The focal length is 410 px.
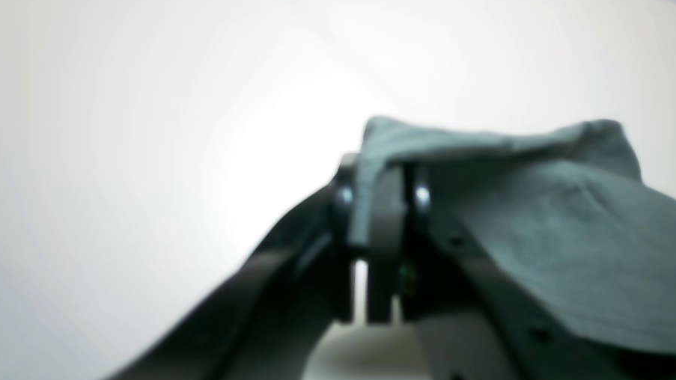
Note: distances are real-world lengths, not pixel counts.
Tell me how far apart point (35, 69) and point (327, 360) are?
24.2cm

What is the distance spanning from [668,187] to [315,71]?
0.924 feet

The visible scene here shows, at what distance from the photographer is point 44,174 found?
0.771 feet

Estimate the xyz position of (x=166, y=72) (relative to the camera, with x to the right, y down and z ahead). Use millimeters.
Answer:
(-107, -73, 267)

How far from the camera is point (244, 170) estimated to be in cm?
25.1

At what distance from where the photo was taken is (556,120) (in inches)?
11.68

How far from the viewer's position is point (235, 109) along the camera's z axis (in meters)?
0.264

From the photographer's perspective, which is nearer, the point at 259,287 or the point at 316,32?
the point at 259,287

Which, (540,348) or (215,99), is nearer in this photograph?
(540,348)

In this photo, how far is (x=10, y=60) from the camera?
25.7 cm

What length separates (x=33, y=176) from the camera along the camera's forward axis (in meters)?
0.234

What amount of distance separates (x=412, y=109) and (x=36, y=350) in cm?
25.2

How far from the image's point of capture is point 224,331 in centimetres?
6.3

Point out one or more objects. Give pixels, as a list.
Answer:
- t-shirt [594,259]

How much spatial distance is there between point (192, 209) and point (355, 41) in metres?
0.162

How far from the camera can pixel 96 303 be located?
216 mm

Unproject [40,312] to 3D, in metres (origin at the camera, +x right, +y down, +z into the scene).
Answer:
(-0.148, 0.061, 0.211)
